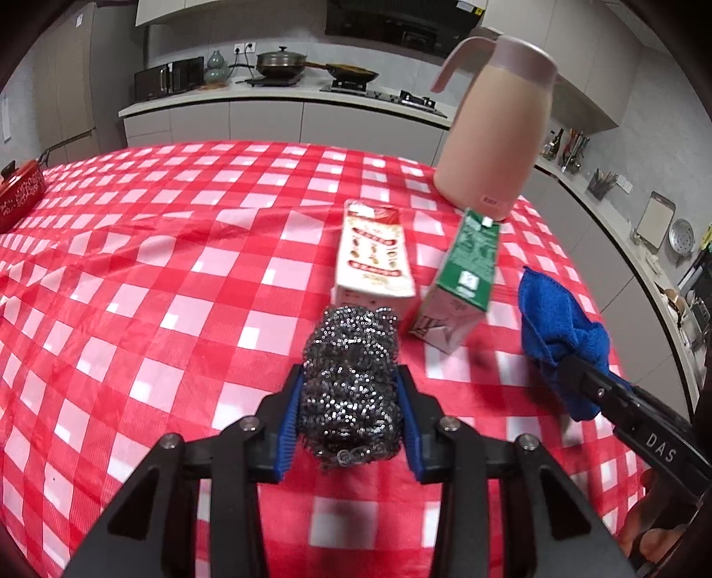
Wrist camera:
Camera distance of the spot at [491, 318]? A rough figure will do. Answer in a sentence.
The estimated depth of the spot at [491, 318] from the camera is 217 mm.
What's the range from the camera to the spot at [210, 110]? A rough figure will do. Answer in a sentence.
The camera's distance to the spot at [210, 110] comes out to 1159 mm.
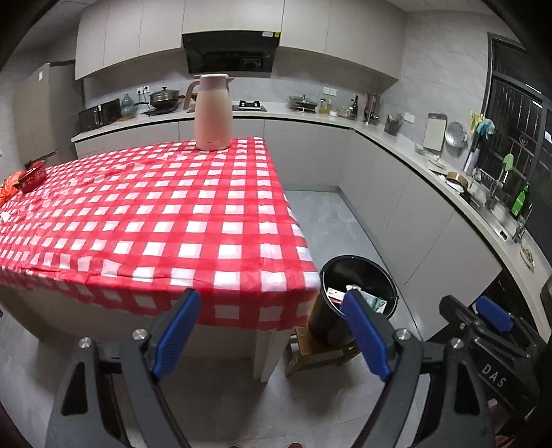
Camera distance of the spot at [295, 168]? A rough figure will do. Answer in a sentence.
The estimated depth of the spot at [295, 168] from the camera is 2063 mm.
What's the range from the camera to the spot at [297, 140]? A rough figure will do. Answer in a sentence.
The camera's distance to the spot at [297, 140] comes out to 1858 mm.
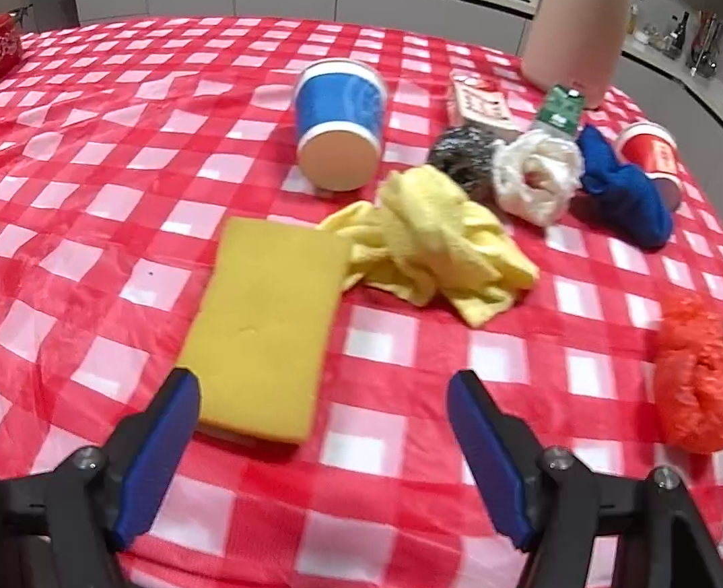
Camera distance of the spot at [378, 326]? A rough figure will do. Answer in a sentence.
The estimated depth of the spot at [378, 326] from the camera is 214 mm.
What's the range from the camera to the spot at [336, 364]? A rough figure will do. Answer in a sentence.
The camera's distance to the spot at [336, 364] comes out to 198 mm.
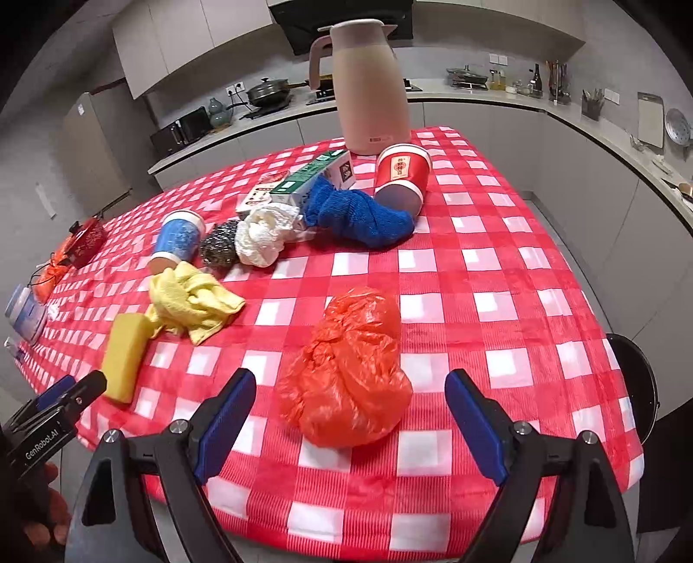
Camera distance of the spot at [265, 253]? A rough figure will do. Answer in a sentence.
The estimated depth of the spot at [265, 253] from the camera is 257 mm.
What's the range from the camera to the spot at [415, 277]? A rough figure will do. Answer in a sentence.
The camera's distance to the spot at [415, 277] comes out to 230 mm.
